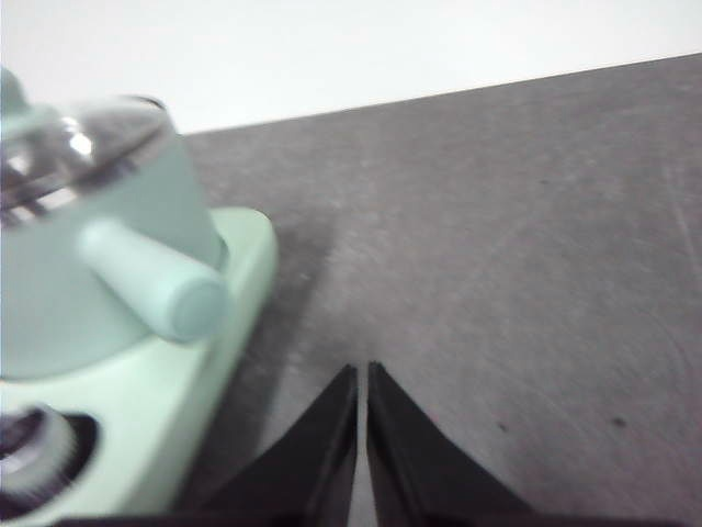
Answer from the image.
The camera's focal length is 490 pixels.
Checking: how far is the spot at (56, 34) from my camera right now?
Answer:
About 706mm
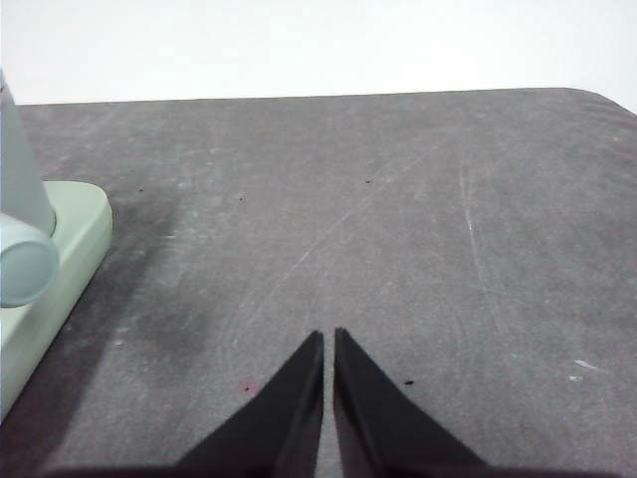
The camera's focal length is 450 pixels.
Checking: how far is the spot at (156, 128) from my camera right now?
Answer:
About 582mm
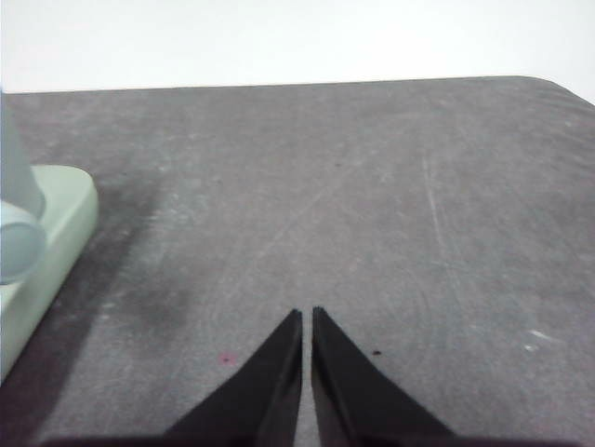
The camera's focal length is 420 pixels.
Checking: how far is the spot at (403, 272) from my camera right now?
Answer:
About 311mm
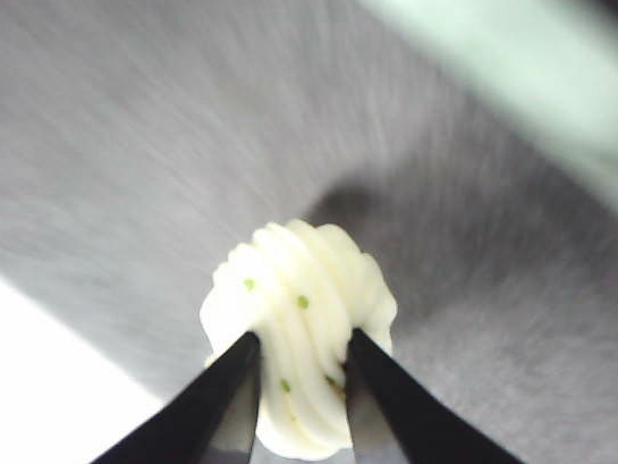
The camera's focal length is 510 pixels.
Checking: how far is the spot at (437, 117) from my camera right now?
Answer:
About 162mm
